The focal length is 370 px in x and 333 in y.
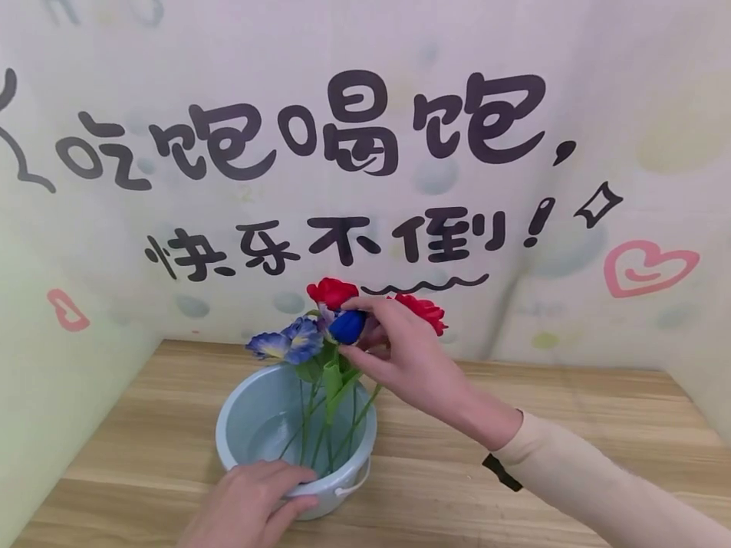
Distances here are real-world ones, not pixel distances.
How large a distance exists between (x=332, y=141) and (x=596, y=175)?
1.142ft

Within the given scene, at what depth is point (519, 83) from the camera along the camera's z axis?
40.5cm

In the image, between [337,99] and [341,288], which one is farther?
[341,288]

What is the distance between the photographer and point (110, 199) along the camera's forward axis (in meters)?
0.513

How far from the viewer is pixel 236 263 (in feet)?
1.917

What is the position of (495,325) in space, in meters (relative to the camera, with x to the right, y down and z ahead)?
(0.233, 0.104, 0.678)

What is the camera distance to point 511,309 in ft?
2.160

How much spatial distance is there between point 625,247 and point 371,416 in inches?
18.35

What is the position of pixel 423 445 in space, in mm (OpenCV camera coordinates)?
(90, 299, 585)

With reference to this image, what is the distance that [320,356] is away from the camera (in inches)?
19.64

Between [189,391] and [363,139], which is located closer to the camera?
[363,139]

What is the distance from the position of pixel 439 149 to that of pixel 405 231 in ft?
0.436

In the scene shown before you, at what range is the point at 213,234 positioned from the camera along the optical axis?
21.23 inches

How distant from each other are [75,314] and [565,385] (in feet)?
2.769

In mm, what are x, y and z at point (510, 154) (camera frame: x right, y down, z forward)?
(174, -159, 453)

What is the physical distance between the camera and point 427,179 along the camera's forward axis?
1.588 feet

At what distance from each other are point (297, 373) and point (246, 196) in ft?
0.923

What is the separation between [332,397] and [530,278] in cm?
39.7

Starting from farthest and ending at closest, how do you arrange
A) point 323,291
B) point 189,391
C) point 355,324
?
point 189,391 → point 323,291 → point 355,324

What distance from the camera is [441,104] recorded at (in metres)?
0.422

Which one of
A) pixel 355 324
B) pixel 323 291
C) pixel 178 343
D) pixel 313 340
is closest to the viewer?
pixel 355 324

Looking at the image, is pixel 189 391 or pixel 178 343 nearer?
pixel 189 391

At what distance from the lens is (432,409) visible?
31.8 cm
